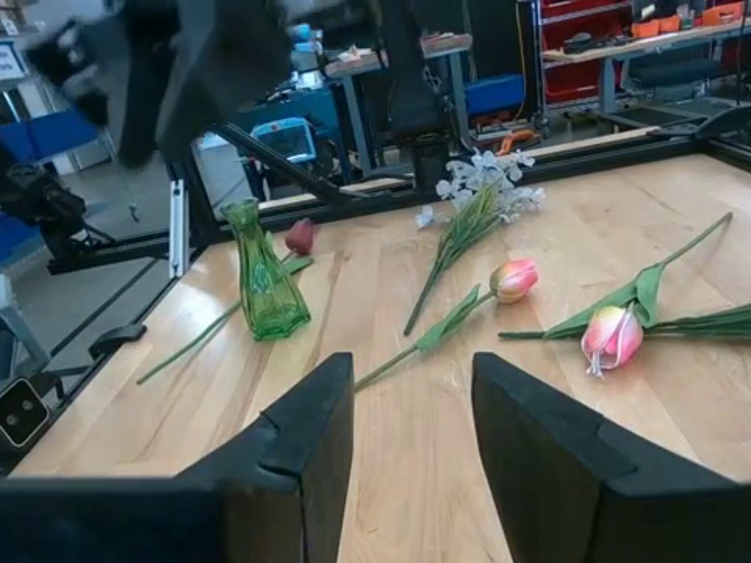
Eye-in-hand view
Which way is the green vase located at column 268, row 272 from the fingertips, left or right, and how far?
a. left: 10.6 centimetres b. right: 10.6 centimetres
a
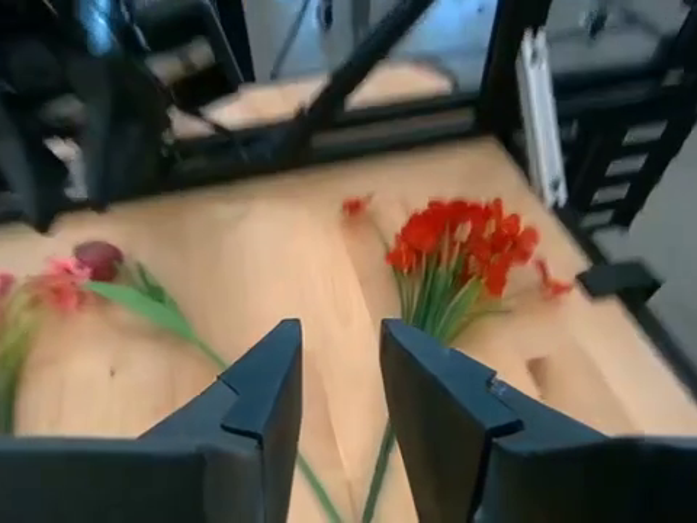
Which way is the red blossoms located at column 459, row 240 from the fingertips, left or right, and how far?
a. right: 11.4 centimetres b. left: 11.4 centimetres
a
